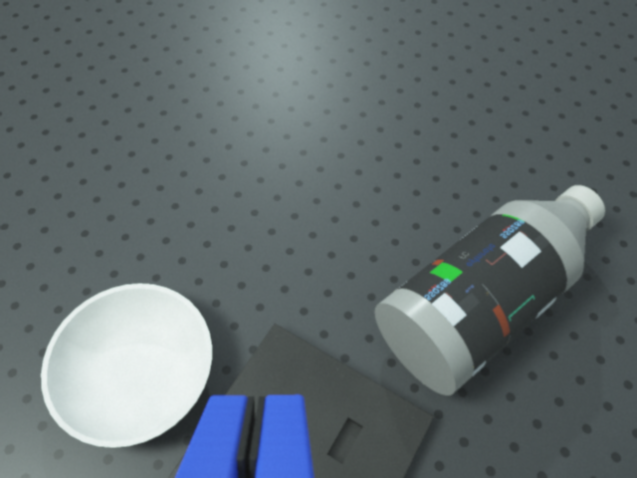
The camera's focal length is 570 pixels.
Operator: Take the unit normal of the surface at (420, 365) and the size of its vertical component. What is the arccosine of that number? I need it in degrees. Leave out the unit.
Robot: 90
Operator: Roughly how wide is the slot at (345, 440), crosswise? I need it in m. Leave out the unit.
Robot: 0.011
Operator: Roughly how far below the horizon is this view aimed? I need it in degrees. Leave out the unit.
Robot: 60
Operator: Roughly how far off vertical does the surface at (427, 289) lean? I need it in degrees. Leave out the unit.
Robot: 61
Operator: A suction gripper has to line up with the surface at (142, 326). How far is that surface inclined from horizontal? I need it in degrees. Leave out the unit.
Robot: 25
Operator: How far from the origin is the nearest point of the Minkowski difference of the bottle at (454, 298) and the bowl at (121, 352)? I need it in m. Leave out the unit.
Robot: 0.104
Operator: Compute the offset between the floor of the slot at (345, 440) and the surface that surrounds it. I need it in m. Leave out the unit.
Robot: 0.006
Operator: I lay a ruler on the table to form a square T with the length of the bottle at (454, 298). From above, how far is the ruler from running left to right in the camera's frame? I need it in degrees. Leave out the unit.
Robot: 50
